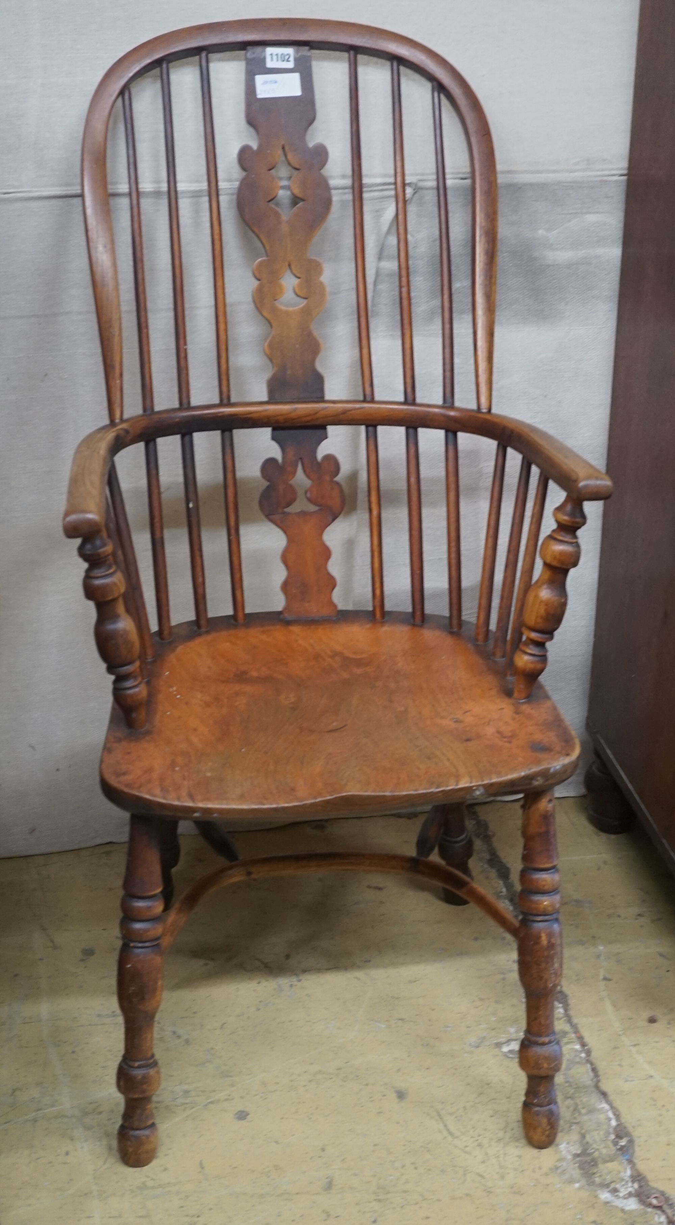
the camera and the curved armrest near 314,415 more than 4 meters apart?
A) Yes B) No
B

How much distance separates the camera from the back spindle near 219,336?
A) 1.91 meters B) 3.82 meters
A

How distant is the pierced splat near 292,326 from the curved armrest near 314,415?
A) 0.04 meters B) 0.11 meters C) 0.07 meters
B

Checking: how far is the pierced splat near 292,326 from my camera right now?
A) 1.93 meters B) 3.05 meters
A

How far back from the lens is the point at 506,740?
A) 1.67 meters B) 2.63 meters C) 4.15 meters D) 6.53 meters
A

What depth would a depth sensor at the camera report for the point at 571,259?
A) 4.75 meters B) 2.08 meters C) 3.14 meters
B

